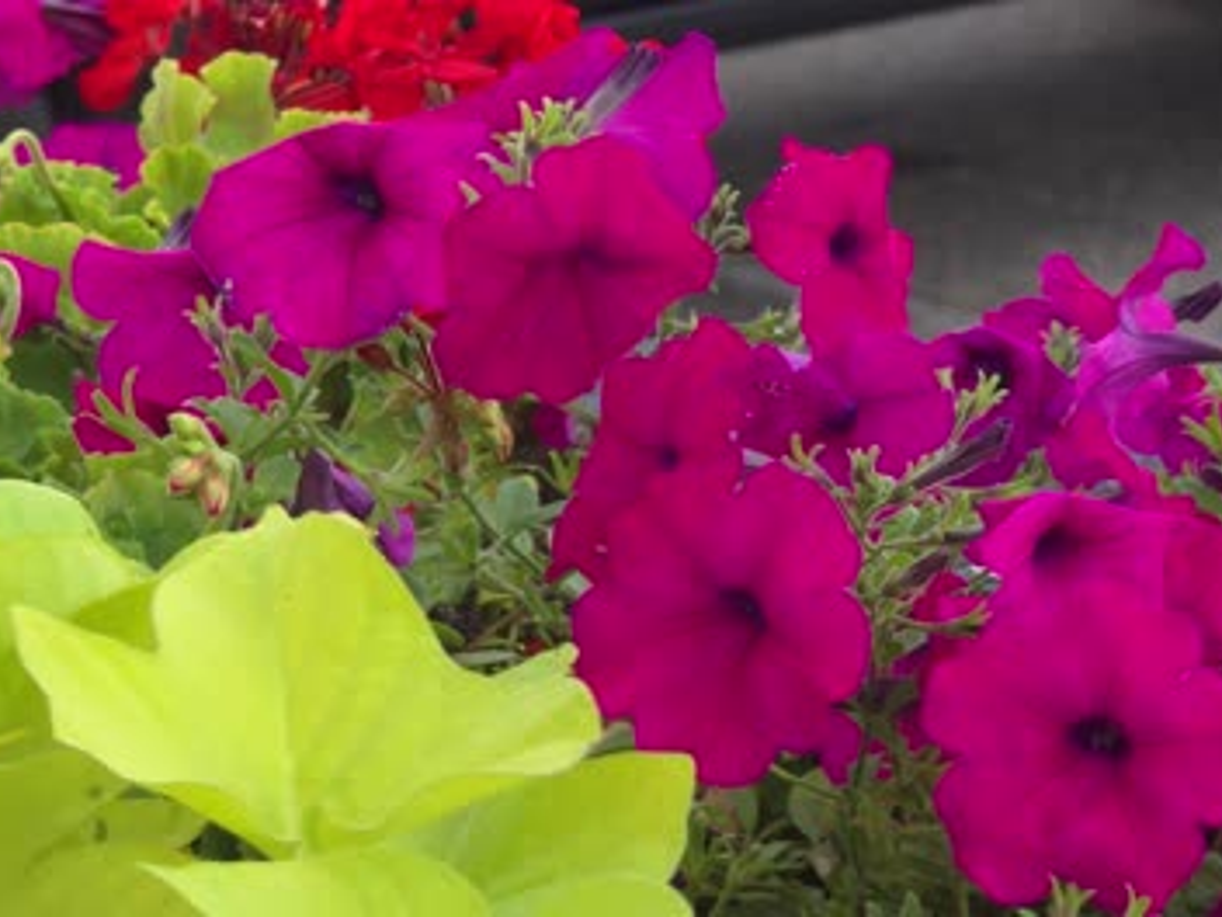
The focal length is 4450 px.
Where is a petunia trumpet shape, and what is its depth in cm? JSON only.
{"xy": [727, 620], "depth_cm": 95.5}
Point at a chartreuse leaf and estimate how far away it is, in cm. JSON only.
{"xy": [303, 692], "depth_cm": 77.9}
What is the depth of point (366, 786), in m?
0.775
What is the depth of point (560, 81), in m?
1.086
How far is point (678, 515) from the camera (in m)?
0.948
